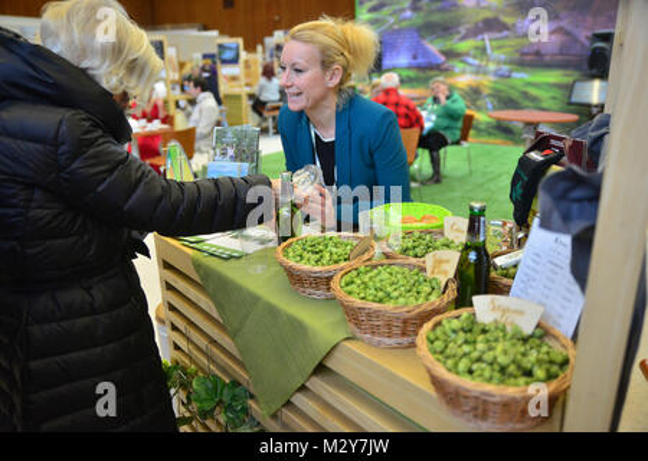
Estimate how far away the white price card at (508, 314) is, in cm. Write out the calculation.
Opposite edges: (472, 301), (541, 318)
Physical size ≈ 13.8 cm
Size in pixels = √((541 - 472)² + (318 - 301)²) = 71 px
Focal length ≈ 500 px
Depth = focal length · physical size / size in pixels = 500 · 13.8 / 71 = 97.2 cm
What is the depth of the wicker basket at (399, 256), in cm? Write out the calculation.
Opposite edges: (385, 258), (442, 231)
Physical size ≈ 17.2 cm
Size in pixels = √((442 - 385)² + (258 - 231)²) = 63 px
Depth = focal length · physical size / size in pixels = 500 · 17.2 / 63 = 136.5 cm
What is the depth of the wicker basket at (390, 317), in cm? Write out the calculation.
Opposite edges: (331, 290), (456, 290)
Physical size ≈ 26.5 cm
Size in pixels = 456 - 331 = 125 px
Depth = focal length · physical size / size in pixels = 500 · 26.5 / 125 = 106.0 cm
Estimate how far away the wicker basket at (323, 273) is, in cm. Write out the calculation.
Opposite edges: (276, 256), (373, 256)
Physical size ≈ 25.0 cm
Size in pixels = 373 - 276 = 97 px
Depth = focal length · physical size / size in pixels = 500 · 25.0 / 97 = 128.9 cm
